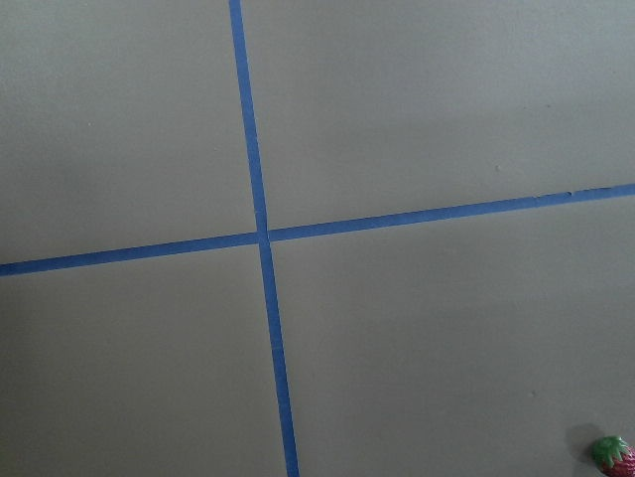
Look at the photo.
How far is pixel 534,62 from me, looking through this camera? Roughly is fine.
16 inches.
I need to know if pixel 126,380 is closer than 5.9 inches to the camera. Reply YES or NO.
NO.
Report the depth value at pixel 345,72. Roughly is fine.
16 inches.
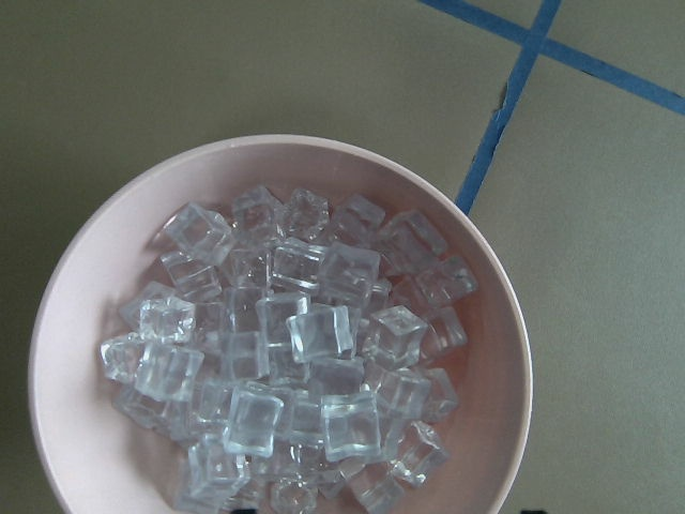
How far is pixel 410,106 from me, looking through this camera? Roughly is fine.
12 inches.
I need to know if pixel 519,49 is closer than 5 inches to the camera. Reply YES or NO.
NO.
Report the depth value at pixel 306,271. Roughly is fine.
9 inches.
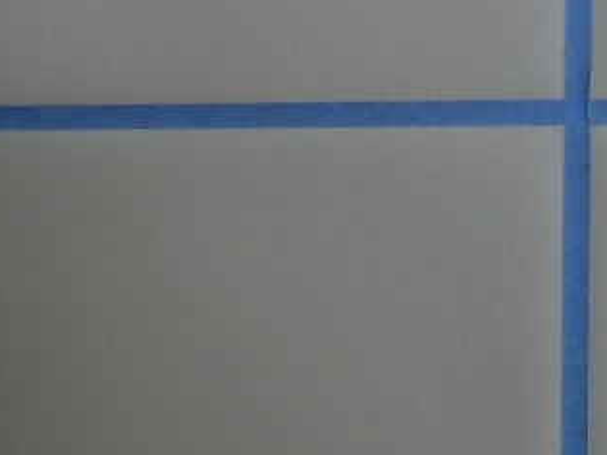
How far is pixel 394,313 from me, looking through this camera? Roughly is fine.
14 inches.
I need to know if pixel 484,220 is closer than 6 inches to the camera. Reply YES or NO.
NO.
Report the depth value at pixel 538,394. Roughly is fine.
14 inches.
